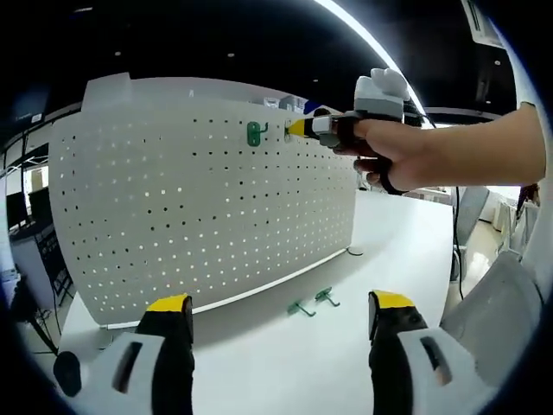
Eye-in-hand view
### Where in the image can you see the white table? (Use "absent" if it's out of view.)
285,354

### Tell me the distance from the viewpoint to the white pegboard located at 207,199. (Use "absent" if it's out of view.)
27.2 centimetres

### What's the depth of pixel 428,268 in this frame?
38.2 centimetres

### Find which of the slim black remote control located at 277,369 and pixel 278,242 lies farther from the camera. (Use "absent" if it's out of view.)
absent

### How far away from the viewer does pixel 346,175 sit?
48.0 centimetres

